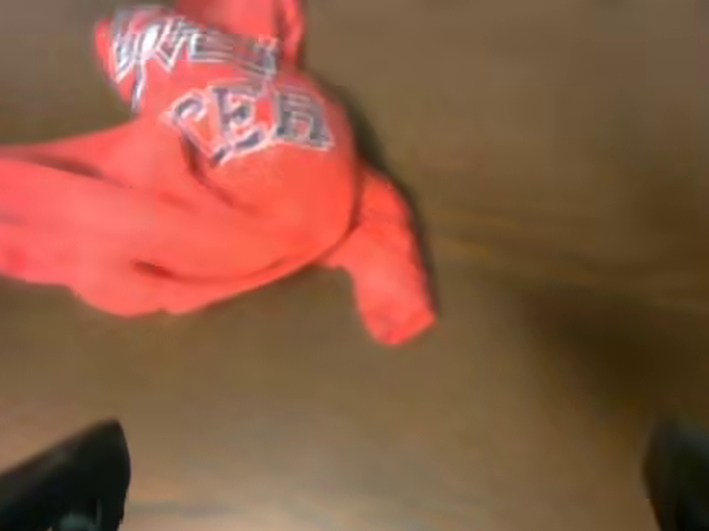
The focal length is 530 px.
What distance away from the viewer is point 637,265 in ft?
1.067

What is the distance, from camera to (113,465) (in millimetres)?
93

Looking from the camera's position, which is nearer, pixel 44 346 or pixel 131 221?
pixel 131 221

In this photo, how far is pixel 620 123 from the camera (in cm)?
36.8

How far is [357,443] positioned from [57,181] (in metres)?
0.279

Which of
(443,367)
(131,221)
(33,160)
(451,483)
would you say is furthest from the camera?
(33,160)

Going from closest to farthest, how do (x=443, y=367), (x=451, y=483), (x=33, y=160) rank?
(x=451, y=483)
(x=443, y=367)
(x=33, y=160)

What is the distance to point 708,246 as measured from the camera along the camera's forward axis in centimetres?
32.2

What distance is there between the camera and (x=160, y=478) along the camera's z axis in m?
0.328

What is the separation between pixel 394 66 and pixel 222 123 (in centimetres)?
16.9

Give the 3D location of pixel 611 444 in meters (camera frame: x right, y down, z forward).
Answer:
(0.146, 0.102, 0.287)

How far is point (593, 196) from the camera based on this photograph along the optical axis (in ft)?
1.147

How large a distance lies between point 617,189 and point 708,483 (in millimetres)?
314

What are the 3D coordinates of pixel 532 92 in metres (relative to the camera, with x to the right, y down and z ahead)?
(0.136, -0.132, 0.393)

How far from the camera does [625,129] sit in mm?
366

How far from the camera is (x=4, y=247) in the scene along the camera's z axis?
40.5 centimetres

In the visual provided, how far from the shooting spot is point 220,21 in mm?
467

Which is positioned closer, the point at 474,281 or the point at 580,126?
the point at 474,281

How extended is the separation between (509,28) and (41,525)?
45.0cm

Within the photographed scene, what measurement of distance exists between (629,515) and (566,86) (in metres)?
0.296

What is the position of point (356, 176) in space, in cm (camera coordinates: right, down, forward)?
(0.1, -5.6, 33.5)

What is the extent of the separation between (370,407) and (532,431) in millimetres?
96
